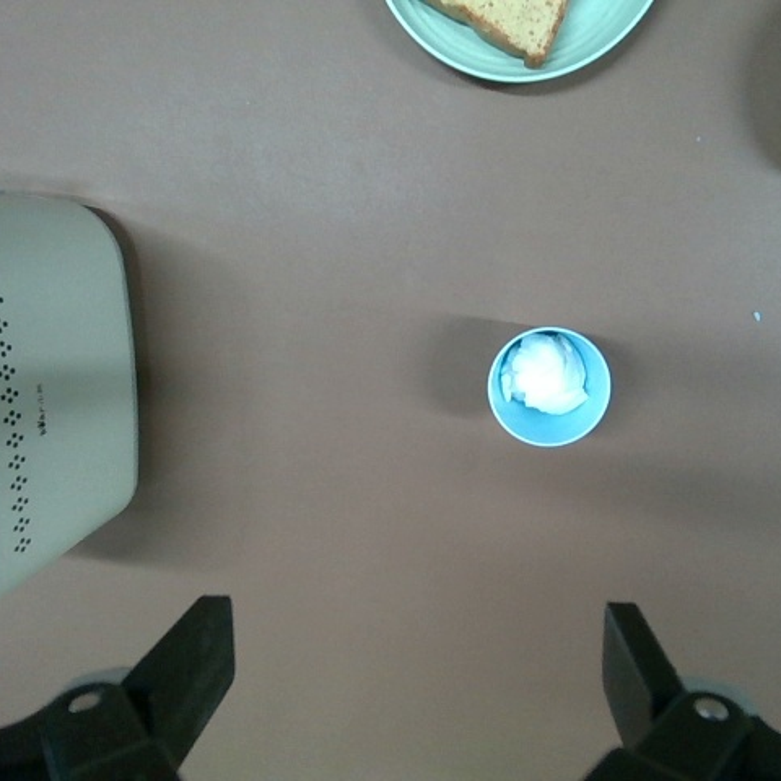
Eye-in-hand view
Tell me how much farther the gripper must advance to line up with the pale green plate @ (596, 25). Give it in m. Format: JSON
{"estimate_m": 0.275}
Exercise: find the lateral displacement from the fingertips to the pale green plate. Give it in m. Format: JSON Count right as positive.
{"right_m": 0.100}
